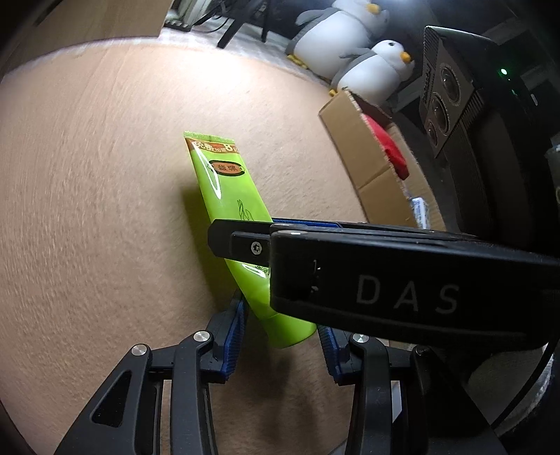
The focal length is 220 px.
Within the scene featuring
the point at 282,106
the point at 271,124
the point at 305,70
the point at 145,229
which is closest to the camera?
the point at 145,229

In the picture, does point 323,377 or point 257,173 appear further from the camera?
point 257,173

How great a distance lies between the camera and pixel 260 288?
0.103m

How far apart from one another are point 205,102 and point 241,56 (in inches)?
7.21

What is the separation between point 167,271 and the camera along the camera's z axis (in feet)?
0.397

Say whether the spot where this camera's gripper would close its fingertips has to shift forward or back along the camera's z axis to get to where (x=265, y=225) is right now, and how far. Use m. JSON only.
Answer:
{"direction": "back", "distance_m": 0.046}

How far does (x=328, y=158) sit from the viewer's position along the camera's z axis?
26.5cm

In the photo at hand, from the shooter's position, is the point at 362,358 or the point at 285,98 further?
the point at 285,98

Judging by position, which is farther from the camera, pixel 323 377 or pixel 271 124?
pixel 271 124

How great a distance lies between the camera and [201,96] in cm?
18.5

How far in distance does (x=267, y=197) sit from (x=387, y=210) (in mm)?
142

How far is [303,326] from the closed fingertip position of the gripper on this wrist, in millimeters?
32

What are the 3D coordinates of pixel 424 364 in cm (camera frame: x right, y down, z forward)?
(5.1, 4.5, 5.4)

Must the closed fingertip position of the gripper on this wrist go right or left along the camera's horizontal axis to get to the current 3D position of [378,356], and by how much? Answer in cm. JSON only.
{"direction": "right", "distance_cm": 3.6}

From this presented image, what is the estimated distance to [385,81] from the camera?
12.17 inches

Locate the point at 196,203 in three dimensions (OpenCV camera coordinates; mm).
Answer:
(-62, -26, 147)

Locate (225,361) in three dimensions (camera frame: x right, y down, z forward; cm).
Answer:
(-2.1, 4.6, 6.9)

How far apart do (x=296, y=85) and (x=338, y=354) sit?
0.393 metres

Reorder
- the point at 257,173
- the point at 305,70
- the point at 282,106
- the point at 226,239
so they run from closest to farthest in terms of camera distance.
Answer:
1. the point at 226,239
2. the point at 257,173
3. the point at 282,106
4. the point at 305,70

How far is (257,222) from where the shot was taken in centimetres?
8.7

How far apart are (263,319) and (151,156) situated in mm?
144

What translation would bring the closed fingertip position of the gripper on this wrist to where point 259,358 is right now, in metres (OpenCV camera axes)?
(-0.015, 0.048, 0.002)

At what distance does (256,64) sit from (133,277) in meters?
0.361

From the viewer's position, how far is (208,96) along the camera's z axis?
190mm

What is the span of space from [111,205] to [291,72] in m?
0.396

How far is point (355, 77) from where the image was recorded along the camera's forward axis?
0.325 meters

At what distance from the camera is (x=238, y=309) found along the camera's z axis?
0.098m
